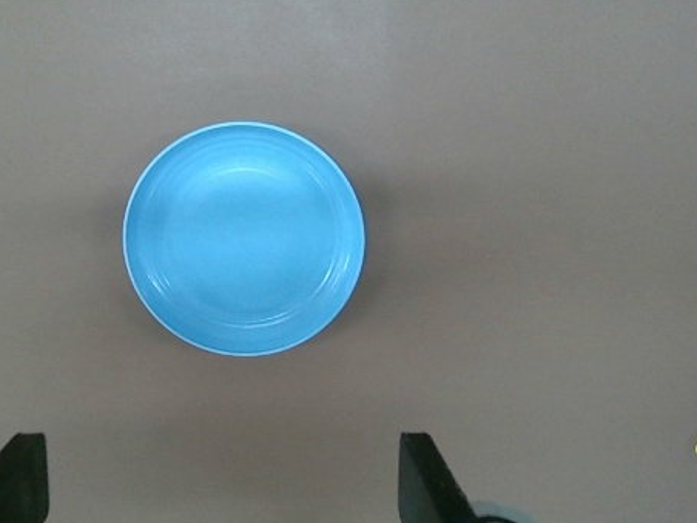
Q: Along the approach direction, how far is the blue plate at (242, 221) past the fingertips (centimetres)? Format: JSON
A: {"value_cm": 34.9}
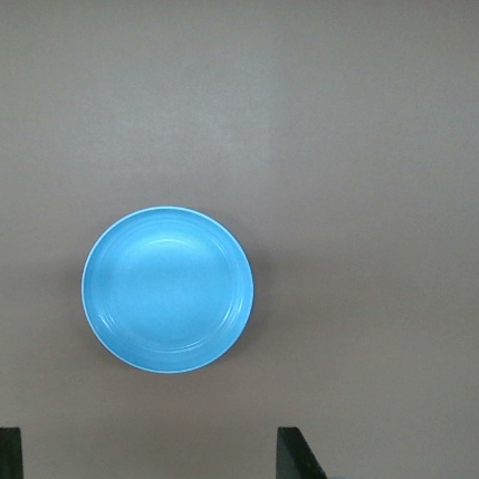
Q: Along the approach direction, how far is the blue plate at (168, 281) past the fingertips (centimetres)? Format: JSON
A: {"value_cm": 35.9}
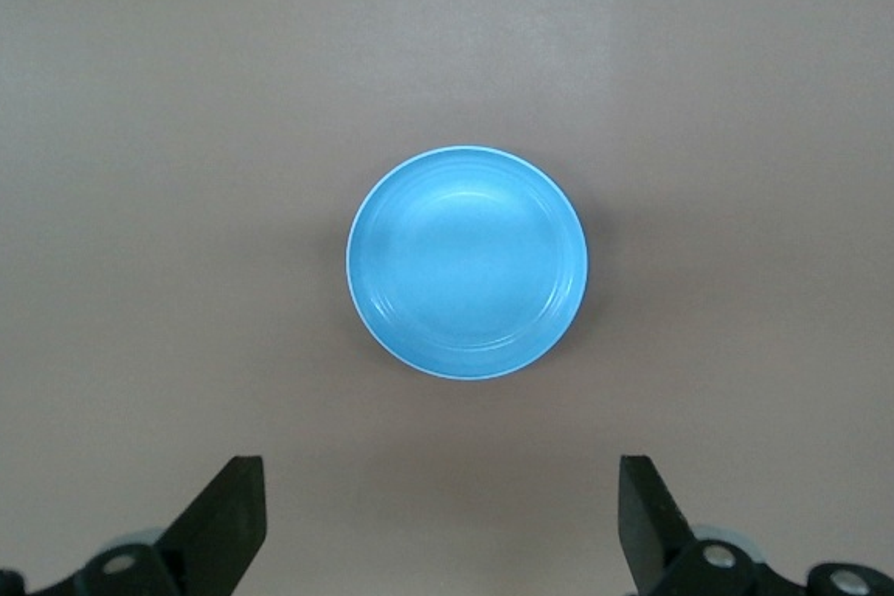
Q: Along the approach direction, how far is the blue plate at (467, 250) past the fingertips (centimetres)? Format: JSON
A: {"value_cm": 35.4}
